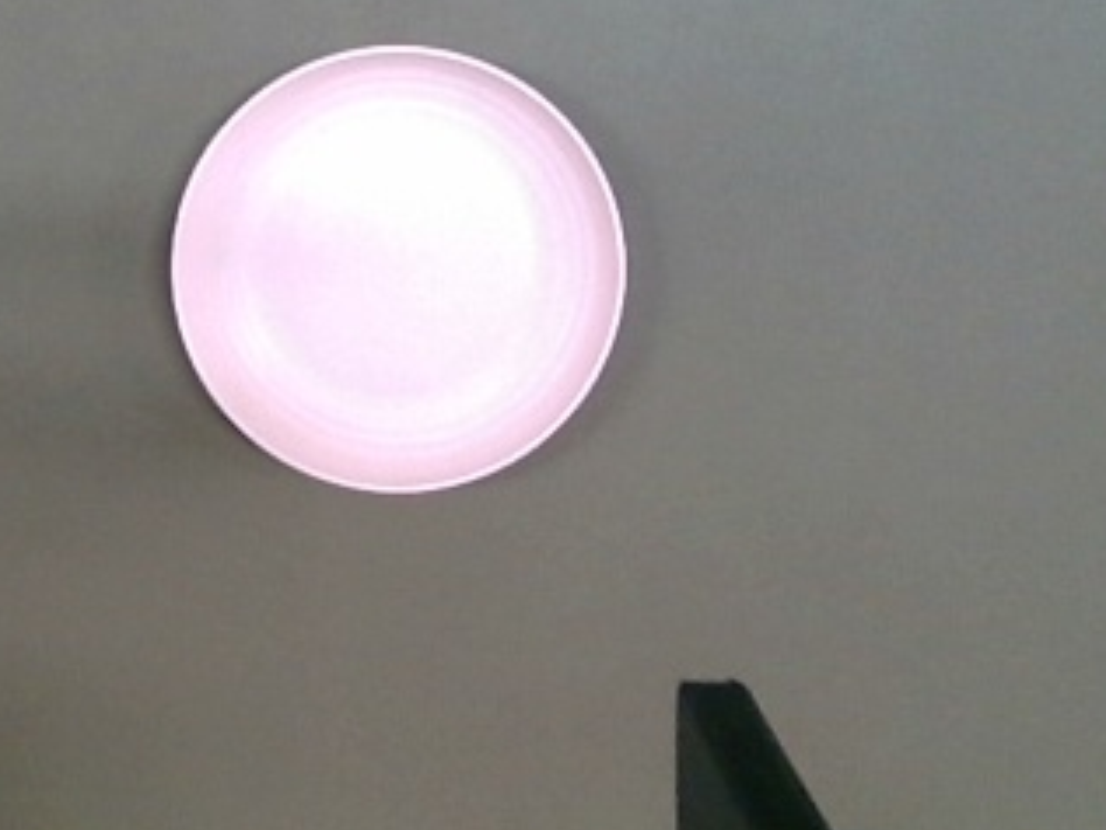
Question: Would the pink plate go between two walls 0.25 m apart?
Answer: Yes.

Question: Checking: how far is the pink plate from my camera right now in m?
Answer: 0.604 m.

